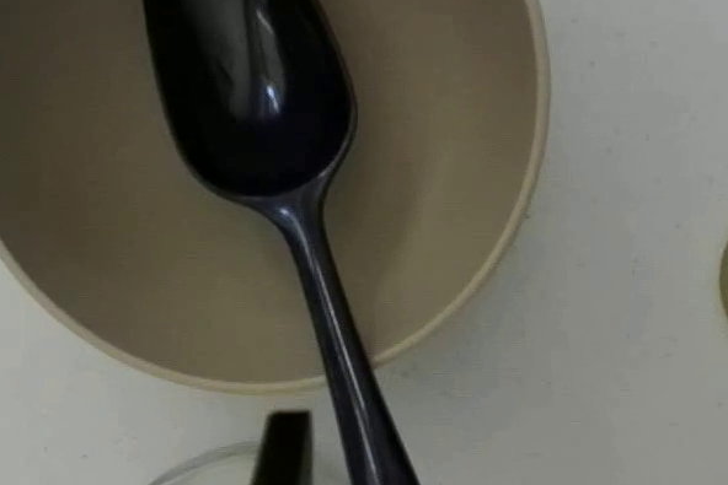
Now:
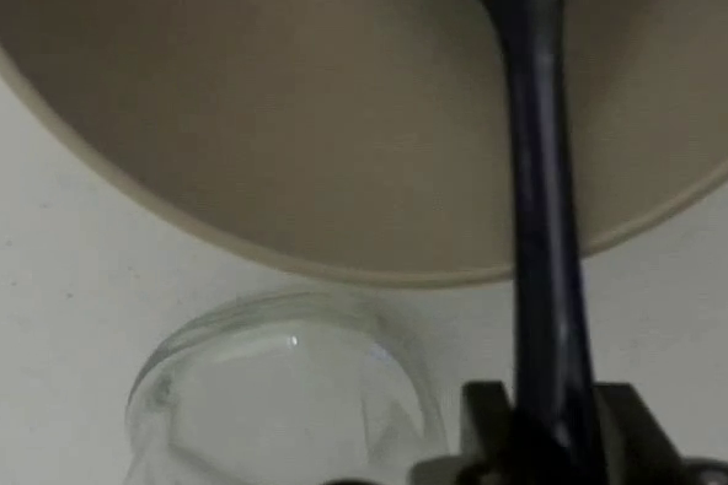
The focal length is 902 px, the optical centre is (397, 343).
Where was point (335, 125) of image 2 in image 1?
[236, 300]
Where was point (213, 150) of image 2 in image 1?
[147, 314]
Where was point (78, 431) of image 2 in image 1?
out of view
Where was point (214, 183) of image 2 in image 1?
[144, 333]
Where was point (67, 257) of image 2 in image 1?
[81, 425]
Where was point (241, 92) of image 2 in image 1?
[174, 282]
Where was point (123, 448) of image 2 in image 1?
out of view
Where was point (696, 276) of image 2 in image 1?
[560, 419]
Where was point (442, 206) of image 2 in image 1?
[297, 342]
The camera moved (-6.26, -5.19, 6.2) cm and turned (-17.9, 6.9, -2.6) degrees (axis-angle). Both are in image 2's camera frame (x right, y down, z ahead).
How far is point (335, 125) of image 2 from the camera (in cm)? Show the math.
In image 1: (236, 300)
Lens distortion: small
Corrected for the turn = (236, 300) rotated by (17.9, -6.9, 2.6) degrees = (114, -14)
Disparity in x = 114 - 335 = -221 px
Pixels from centre = 114 - 397 = -283 px
Depth = (focal length × move right - pixels from centre × move ahead) / disparity = (902 × (-6.26) - (-283) × 6.2) / (-221) = (-5646.52 - (-1754.6)) / (-221) = -3891.92 / (-221) = 17.6 cm
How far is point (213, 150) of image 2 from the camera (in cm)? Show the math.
In image 1: (147, 314)
Lens distortion: small
Corrected for the turn = (147, 314) rotated by (17.9, -6.9, 2.6) degrees = (12, -5)
Disparity in x = 12 - 213 = -201 px
Pixels from centre = 12 - 397 = -385 px
Depth = (focal length × move right - pixels from centre × move ahead) / disparity = (902 × (-6.26) - (-385) × 6.2) / (-201) = (-5646.52 - (-2387)) / (-201) = -3259.52 / (-201) = 16.2 cm
